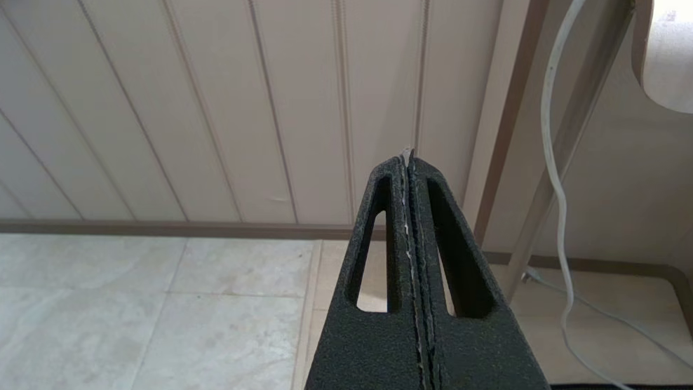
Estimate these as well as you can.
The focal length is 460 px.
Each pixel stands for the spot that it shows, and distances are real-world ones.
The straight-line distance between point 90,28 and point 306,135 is 36.4 centimeters.
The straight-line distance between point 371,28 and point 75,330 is 79.1 centimeters.
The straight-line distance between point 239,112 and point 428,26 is 34.6 centimeters.
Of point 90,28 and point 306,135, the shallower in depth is point 90,28.
